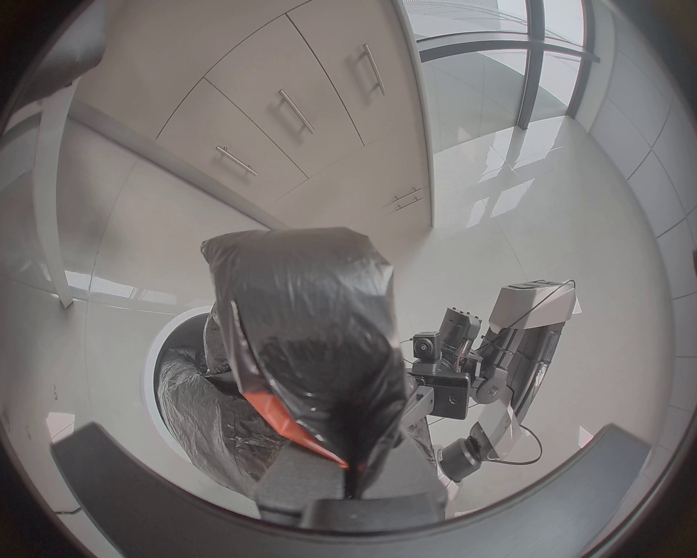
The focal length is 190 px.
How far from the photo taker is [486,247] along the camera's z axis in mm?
1005

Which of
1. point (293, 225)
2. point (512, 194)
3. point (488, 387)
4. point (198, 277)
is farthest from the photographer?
point (512, 194)

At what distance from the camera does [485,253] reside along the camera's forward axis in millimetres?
1002

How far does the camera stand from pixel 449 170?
1.19 meters

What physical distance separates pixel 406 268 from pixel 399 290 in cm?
15.4

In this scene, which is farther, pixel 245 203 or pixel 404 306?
pixel 404 306

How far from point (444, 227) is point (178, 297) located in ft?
4.50

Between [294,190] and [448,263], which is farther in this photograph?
[448,263]

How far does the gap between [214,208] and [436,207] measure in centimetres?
128.6

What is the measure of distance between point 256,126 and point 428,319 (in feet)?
3.93

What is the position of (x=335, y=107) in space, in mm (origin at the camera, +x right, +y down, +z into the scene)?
(-36, -471, 397)

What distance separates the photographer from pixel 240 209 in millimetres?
702

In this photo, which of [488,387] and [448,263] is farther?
[448,263]

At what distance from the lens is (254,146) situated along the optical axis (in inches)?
17.19

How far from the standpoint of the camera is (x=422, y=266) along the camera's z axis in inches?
45.35

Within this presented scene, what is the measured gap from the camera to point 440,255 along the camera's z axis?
3.660ft

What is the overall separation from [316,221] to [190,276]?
0.58 m

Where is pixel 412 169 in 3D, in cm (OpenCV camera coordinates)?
(26.3, -45.9, 68.5)

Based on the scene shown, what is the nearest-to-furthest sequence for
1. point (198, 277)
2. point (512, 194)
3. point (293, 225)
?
point (198, 277) < point (293, 225) < point (512, 194)

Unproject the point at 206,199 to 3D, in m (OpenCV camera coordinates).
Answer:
(-0.520, -0.296, 0.554)

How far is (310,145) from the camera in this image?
1.616 ft

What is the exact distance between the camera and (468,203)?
1095 mm

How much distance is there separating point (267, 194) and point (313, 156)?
222 millimetres
